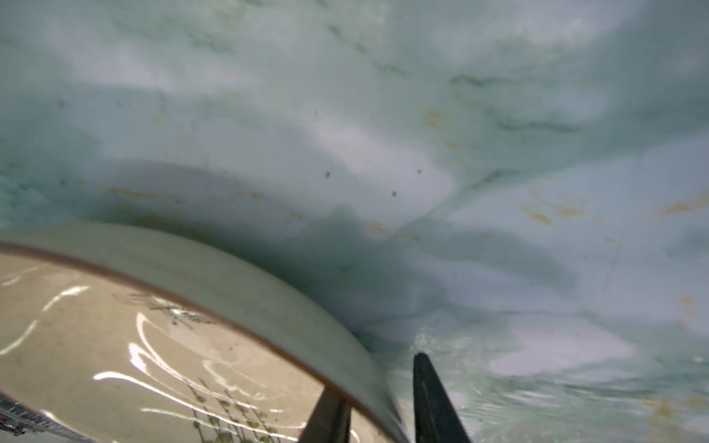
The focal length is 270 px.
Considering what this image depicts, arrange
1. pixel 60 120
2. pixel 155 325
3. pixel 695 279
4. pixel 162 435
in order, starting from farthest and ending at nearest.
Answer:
pixel 162 435 → pixel 155 325 → pixel 60 120 → pixel 695 279

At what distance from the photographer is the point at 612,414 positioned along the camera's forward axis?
10.1cm

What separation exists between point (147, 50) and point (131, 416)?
0.17 meters

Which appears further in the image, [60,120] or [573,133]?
[60,120]

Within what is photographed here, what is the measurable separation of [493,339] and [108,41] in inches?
5.14

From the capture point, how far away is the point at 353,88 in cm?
5.8

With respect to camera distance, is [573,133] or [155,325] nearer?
[573,133]

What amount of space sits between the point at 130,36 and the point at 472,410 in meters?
0.17

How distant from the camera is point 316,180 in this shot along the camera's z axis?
0.240 ft

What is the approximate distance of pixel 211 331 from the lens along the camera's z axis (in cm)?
12.2

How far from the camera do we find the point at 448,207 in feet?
0.22

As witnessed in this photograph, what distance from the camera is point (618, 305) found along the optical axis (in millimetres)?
72

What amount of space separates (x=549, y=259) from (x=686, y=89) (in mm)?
42

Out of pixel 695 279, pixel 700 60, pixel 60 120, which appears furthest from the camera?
pixel 60 120

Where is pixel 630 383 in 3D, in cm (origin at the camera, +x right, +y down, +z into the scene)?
(9.8, 5.4, 8.9)

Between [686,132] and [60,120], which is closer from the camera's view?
[686,132]

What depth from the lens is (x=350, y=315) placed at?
101 mm

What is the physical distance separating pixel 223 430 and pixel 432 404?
6.00 inches

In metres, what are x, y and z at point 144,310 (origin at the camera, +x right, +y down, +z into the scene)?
(-0.085, 0.034, 0.121)

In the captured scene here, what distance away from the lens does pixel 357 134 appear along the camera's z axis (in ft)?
0.21

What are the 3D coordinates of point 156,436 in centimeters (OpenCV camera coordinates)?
(-10.5, 10.8, 16.1)

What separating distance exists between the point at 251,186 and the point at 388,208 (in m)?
0.04

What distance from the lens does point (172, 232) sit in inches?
3.89
